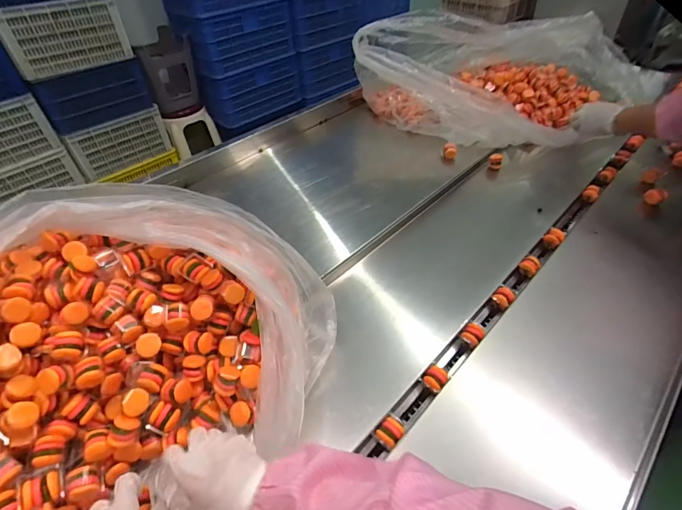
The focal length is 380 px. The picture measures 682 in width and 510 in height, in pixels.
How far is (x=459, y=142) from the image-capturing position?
0.952m

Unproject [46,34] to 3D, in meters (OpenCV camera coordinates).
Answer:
(-1.198, -0.897, 1.533)

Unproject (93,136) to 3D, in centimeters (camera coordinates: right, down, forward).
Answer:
(-120.7, -58.2, 184.7)

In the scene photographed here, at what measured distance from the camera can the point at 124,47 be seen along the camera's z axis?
1724 mm

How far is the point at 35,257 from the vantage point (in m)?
0.531

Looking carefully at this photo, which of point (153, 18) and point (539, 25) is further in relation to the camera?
point (153, 18)

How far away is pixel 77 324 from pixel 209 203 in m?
0.236

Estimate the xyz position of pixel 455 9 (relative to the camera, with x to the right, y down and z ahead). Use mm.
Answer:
(507, -1089, 1644)

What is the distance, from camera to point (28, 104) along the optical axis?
64.22 inches

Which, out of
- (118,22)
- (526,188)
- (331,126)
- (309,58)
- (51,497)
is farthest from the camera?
(309,58)

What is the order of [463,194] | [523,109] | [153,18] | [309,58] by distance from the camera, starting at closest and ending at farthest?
[463,194], [523,109], [153,18], [309,58]

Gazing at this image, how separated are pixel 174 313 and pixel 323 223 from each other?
0.472m

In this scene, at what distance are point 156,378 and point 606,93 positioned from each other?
1.317 meters

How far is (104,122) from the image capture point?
6.052ft

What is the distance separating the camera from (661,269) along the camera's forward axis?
26.95 inches

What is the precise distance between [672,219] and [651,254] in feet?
0.674

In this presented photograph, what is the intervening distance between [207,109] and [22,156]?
2.890 ft

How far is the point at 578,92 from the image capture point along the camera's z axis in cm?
103.2

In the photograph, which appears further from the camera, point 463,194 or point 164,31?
point 164,31

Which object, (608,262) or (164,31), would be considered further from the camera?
(164,31)

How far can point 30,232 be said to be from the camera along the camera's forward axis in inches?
18.74

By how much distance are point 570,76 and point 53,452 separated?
1.363 m

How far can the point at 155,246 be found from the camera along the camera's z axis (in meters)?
0.526
